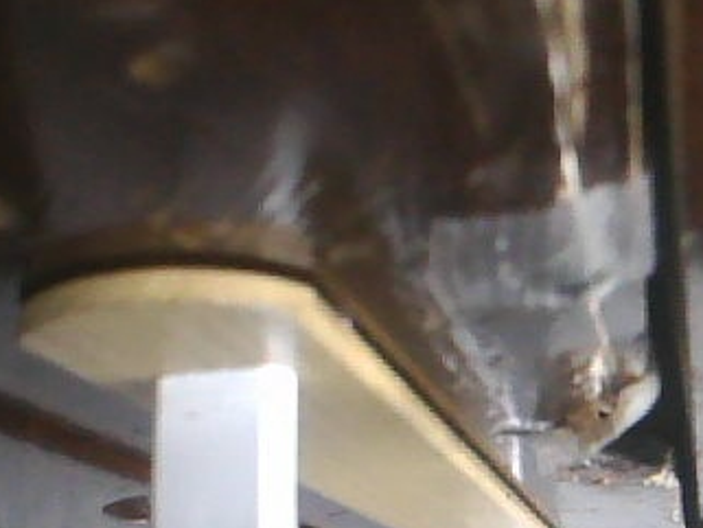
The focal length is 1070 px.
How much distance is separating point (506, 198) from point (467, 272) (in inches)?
0.61

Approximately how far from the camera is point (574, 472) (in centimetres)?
18.9

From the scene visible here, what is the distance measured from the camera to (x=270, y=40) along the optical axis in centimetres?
6.4

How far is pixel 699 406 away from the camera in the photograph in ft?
0.48

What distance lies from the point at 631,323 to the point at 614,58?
0.174ft

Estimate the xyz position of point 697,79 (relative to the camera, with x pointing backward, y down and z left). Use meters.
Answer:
(-0.069, -0.012, -0.022)

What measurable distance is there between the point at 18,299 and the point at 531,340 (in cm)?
5.3

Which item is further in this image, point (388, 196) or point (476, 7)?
point (388, 196)

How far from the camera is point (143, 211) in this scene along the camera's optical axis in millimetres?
84

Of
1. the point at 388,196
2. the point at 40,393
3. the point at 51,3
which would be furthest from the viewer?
the point at 40,393

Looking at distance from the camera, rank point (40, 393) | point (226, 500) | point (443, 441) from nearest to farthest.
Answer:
point (226, 500) < point (40, 393) < point (443, 441)

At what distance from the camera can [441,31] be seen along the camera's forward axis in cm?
6.4

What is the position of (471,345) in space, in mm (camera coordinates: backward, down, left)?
(-117, 9, -13)

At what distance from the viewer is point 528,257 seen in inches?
3.74

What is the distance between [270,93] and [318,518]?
7.26 inches

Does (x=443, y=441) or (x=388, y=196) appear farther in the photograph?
(x=443, y=441)

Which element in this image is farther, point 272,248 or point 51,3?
point 272,248

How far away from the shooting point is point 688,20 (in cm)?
6.3

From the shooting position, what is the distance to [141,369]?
4.24 inches

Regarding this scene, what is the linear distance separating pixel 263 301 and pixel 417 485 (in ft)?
0.27

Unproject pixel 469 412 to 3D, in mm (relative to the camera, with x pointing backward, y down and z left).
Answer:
(-143, 20, -16)

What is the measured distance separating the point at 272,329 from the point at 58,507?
0.356 ft

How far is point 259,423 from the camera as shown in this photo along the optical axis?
10.7 cm
